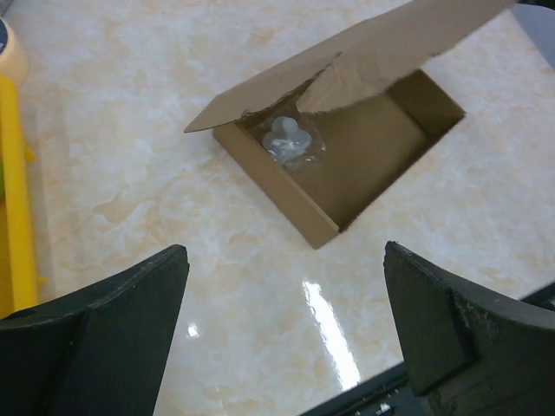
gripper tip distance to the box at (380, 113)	38.3 cm
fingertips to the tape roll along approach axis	25.3 cm
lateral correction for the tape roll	27.8 cm left
